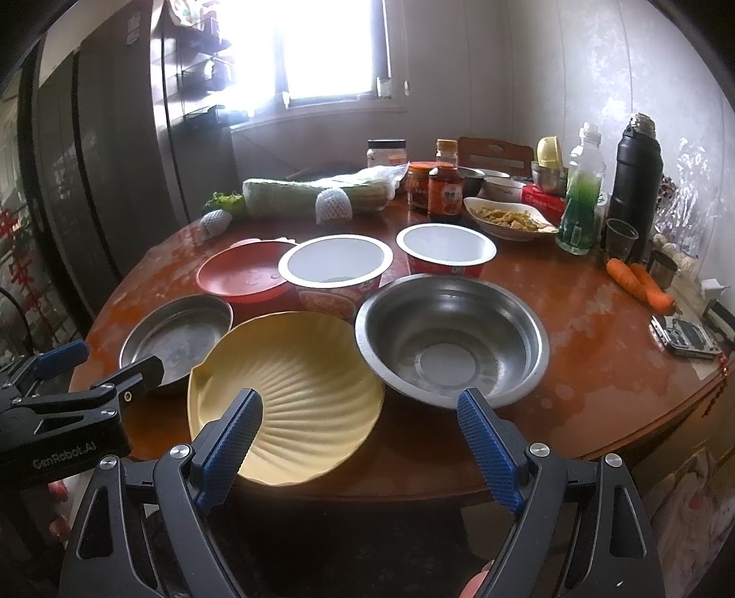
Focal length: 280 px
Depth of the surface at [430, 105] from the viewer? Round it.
1.13m.
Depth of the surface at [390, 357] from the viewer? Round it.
0.22m.
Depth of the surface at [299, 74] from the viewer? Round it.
1.08m.
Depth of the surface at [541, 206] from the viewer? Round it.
0.46m.
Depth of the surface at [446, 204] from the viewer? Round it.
0.44m.
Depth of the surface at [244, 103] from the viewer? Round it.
1.11m.
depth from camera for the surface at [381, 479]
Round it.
0.15m.
